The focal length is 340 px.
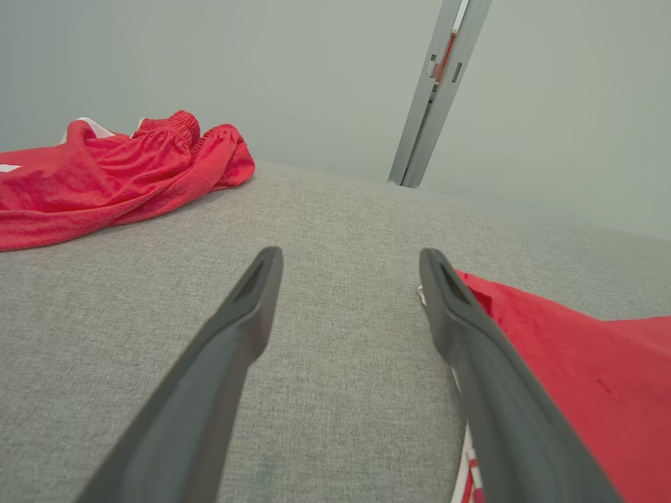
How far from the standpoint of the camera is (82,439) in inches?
6.13

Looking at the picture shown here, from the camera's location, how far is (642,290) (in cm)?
34.2

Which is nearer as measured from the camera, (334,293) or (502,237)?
(334,293)

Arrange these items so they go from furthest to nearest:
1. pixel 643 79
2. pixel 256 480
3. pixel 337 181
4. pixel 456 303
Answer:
pixel 643 79 → pixel 337 181 → pixel 256 480 → pixel 456 303

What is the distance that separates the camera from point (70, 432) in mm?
157

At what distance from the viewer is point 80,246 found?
243 mm

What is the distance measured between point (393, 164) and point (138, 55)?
542 mm

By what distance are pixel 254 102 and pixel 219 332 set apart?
68.1 centimetres

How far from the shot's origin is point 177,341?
20.0cm

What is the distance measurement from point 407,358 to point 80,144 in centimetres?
29.9

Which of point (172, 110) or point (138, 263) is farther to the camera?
point (172, 110)

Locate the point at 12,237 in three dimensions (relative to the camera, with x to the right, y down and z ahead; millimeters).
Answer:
(-225, -9, 231)

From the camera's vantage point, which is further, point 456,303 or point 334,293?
point 334,293

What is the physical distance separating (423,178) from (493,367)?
2.422 feet

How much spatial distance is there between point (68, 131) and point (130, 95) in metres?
0.473

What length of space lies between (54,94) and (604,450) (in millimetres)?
955

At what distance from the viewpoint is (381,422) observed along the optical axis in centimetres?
18.7

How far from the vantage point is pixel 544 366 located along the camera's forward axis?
0.630ft

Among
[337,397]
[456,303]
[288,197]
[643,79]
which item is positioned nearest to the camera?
[456,303]

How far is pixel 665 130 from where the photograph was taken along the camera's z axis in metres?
0.673

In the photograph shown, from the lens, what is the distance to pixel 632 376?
0.193 m

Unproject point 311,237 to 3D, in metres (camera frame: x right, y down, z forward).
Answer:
(-0.020, -0.013, 0.299)

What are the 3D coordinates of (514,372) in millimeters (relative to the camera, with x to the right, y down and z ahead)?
(35, 23, 65)
